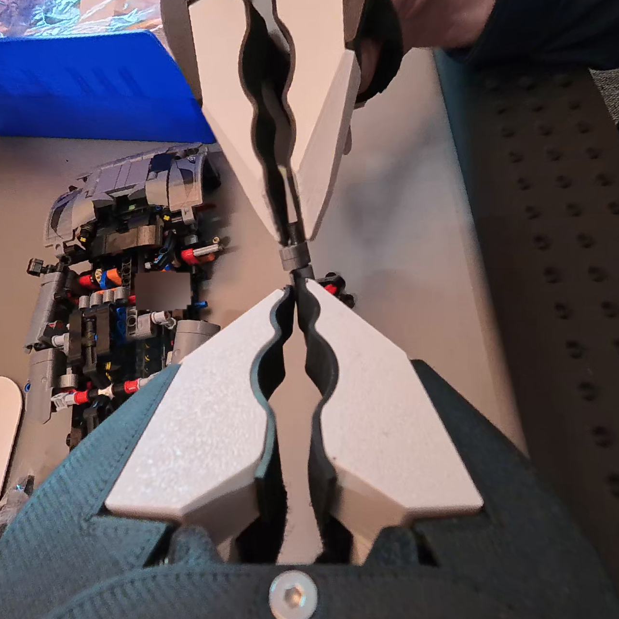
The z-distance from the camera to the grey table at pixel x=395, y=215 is 28.5 cm.
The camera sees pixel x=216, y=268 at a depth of 29.4 cm.
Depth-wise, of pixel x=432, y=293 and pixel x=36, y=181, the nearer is pixel x=432, y=293.
